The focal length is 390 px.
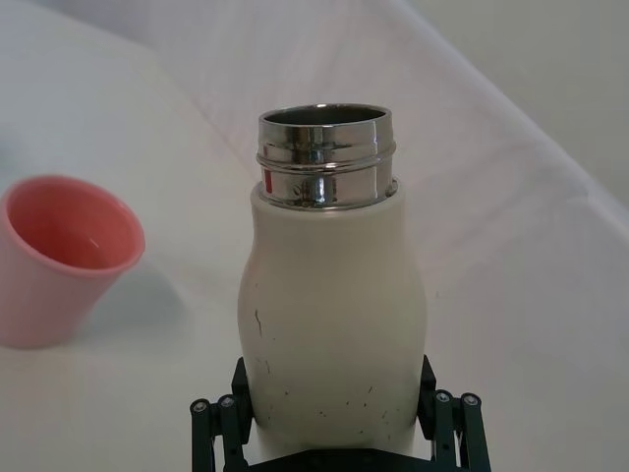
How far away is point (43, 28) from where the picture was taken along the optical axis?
463mm

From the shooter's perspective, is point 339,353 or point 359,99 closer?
point 339,353

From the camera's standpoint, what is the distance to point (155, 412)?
0.798 ft

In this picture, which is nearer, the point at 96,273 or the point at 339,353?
the point at 339,353

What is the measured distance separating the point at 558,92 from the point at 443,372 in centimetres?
34.0

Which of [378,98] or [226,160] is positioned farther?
[226,160]

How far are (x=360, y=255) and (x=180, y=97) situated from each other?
0.562 metres

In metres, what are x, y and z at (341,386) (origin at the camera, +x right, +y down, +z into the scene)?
(0.008, 0.046, 0.122)

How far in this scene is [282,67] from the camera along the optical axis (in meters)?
0.510

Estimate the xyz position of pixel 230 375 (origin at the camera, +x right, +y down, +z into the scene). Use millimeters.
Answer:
(-68, 104, 302)

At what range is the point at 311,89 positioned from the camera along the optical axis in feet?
1.628

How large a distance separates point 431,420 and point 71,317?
0.193 meters

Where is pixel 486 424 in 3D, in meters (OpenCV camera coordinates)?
(0.197, 0.212, 0.447)

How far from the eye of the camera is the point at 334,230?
0.352 feet

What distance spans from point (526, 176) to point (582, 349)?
18.5 cm

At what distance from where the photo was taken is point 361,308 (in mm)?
114

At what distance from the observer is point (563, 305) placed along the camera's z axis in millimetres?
394

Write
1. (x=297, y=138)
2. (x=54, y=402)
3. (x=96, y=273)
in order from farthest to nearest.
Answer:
(x=54, y=402) → (x=96, y=273) → (x=297, y=138)

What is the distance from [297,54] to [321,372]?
472 mm

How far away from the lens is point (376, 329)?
0.385ft

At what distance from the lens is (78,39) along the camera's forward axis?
49.7cm

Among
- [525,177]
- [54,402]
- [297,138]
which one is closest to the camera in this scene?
[297,138]

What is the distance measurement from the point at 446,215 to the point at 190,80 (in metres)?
0.431
